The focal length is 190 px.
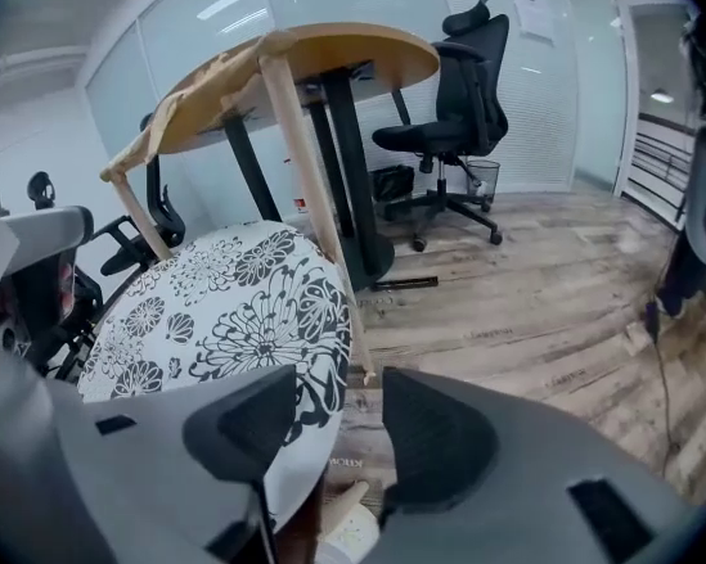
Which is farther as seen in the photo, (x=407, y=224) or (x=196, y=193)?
(x=196, y=193)

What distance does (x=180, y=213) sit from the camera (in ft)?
4.65

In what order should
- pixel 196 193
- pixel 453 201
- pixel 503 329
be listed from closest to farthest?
pixel 503 329, pixel 453 201, pixel 196 193

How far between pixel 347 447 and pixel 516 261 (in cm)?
91.9

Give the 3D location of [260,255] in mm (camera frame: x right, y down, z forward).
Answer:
(-111, -32, 217)

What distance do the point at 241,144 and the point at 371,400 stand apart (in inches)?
36.09

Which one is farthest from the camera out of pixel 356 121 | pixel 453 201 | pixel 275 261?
pixel 453 201

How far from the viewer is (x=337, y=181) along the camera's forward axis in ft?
2.98

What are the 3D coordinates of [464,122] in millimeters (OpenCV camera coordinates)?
(425, -585, 539)

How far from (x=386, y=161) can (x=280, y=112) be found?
1.23 metres

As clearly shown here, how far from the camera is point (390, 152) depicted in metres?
1.11

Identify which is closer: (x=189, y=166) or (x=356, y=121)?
(x=356, y=121)

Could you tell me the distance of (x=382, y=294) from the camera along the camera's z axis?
72.9 cm

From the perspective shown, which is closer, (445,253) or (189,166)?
(445,253)

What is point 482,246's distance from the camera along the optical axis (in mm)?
816

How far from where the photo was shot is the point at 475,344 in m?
0.51

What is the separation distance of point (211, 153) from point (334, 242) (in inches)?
64.46

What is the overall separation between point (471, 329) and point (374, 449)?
43.4 centimetres

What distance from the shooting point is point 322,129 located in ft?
2.40

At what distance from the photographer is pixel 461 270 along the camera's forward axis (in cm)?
73.4

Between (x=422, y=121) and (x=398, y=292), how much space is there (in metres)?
1.08

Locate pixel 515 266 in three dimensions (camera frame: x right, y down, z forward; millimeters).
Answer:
(682, -59, 686)

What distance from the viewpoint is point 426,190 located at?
4.120 ft
